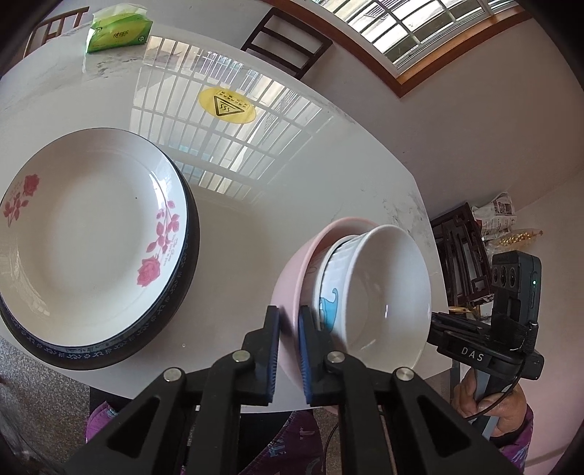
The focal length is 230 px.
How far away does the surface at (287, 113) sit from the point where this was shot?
About 40.6 centimeters
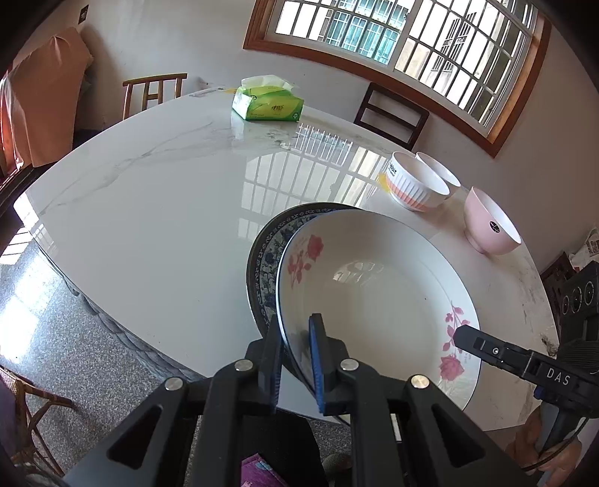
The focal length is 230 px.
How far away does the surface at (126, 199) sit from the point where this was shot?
About 23.0 centimeters
